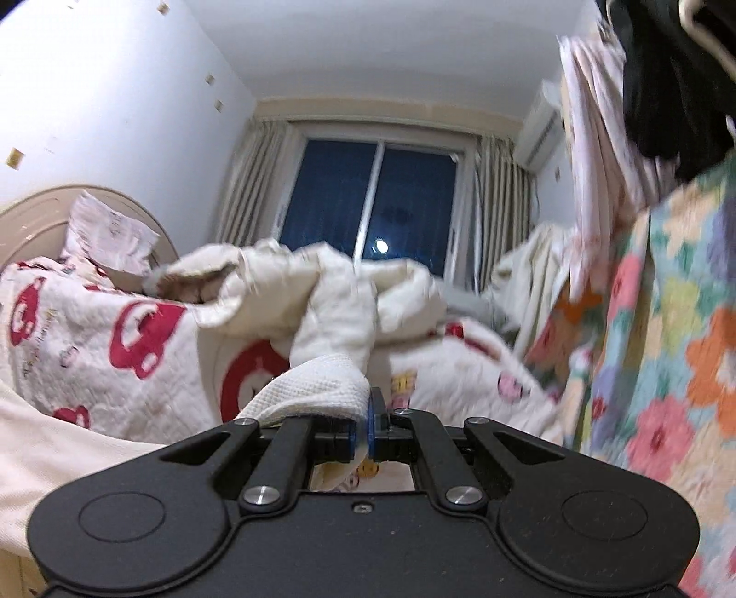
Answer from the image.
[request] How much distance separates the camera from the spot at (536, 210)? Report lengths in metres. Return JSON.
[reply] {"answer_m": 2.11}
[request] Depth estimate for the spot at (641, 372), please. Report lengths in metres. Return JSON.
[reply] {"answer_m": 0.48}
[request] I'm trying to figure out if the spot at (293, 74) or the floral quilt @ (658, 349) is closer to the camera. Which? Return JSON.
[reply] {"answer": "floral quilt @ (658, 349)"}
